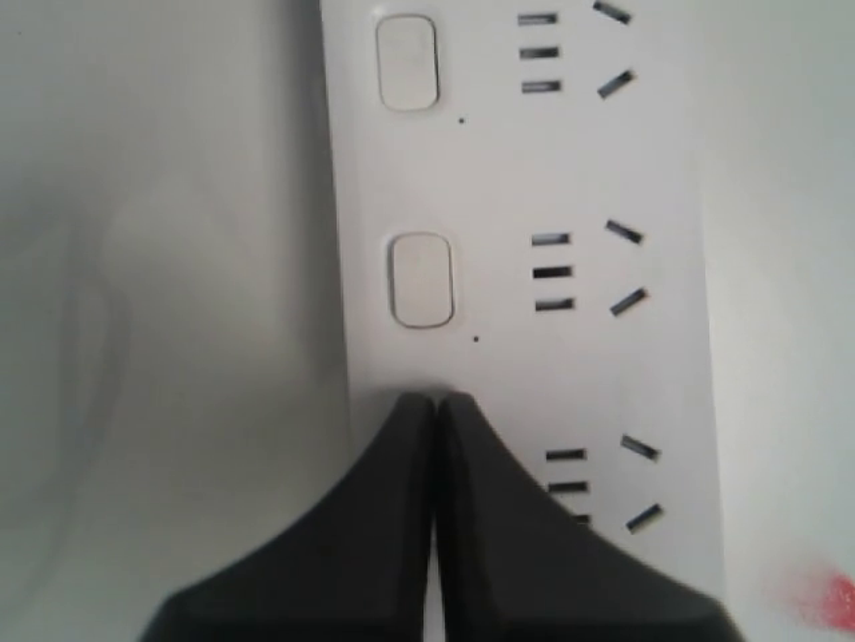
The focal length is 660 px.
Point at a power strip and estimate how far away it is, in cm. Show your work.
Location: (515, 134)
Edges: (344, 309), (704, 285)
Span in the image = sqrt((704 - 344)^2 + (309 - 285)^2) = 361 px
Actual span ≈ 6.9 cm
Distance = focal length * actual span / span in the image = 660 * 6.9 / 361 = 12.6 cm
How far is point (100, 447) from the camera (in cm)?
15.0
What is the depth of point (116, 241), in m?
0.147
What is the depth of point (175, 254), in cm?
14.8
